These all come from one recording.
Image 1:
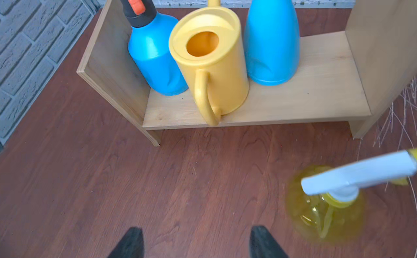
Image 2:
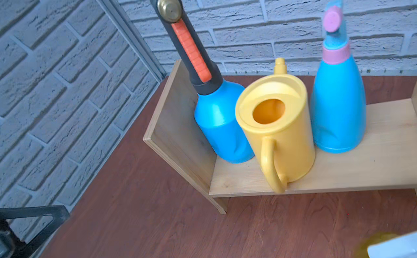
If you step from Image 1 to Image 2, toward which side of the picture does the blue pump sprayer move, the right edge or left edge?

right edge

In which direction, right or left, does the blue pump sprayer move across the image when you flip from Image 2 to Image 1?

left

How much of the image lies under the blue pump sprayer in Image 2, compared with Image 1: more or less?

less

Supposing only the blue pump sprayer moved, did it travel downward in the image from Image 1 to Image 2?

yes

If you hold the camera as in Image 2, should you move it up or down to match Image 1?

down

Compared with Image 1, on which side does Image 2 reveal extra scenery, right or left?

left

